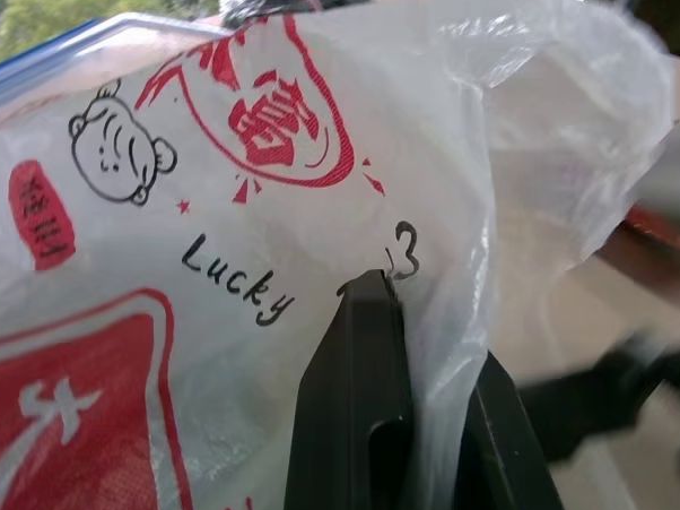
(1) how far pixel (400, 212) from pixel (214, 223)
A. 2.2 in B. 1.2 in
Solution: A.
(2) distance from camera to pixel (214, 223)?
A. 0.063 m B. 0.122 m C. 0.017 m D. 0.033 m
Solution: B.
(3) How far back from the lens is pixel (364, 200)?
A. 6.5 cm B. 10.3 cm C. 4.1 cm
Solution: B.
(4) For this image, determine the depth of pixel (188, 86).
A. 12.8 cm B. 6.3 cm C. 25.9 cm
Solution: A.
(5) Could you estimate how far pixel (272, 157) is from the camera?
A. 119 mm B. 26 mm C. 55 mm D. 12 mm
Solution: A.
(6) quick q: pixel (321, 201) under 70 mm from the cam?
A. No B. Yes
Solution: A.
